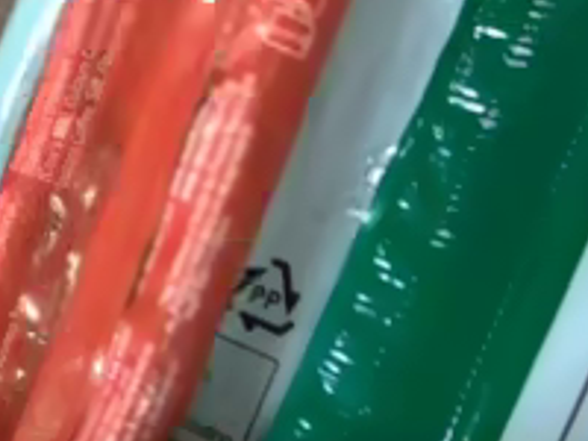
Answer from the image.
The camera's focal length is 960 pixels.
I'd like the distance from the camera to the spot at [39, 368]. Round it. Spell it out. nine centimetres
How far does the slim red plastic stick pkt at [160, 116] lie from the point of view of this shot? Round it. Spell it out. nine centimetres
What's the depth of the spot at [283, 257] in this frame? Round it. Spell it out. ten centimetres
Camera-to-spot at [524, 427] range? Round it. Spell it out. nine centimetres
